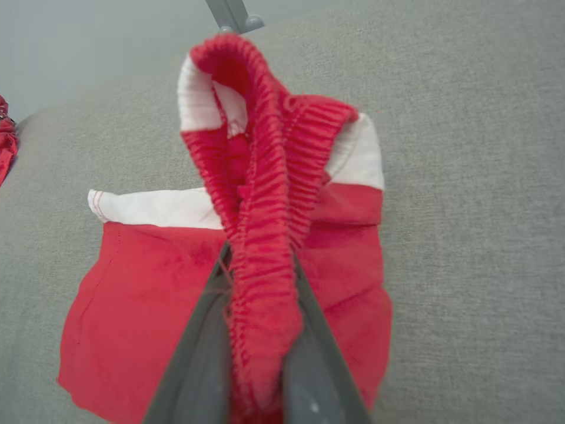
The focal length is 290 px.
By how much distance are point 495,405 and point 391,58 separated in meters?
0.234

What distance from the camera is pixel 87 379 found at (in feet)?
0.592

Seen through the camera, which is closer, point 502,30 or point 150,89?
point 502,30

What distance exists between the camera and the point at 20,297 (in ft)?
0.824

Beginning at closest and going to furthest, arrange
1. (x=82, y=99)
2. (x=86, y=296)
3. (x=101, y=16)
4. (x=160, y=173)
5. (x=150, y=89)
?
1. (x=86, y=296)
2. (x=160, y=173)
3. (x=150, y=89)
4. (x=82, y=99)
5. (x=101, y=16)

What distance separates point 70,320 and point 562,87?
37.2 centimetres

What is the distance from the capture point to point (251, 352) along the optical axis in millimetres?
64

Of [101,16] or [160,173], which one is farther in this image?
[101,16]

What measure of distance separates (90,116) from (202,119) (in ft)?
1.245

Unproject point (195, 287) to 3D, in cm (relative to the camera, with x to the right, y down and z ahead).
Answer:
(-5.5, 4.8, 17.9)

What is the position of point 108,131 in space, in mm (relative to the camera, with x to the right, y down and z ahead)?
(-209, -98, 325)

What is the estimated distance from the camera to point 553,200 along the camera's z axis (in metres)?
0.165

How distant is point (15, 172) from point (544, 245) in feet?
1.839

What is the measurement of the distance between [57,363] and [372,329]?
244 mm

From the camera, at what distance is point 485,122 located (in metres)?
0.194

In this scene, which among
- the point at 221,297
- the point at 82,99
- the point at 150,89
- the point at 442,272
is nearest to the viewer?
the point at 221,297

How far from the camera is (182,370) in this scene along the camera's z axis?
5.6 cm

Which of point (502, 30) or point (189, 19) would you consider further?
point (189, 19)

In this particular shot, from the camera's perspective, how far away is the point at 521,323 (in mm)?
147

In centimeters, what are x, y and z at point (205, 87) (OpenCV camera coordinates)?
(-2.3, -3.7, 8.5)

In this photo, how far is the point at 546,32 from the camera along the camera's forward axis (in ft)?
0.702

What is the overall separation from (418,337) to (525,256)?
2.66 inches

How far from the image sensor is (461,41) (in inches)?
9.07
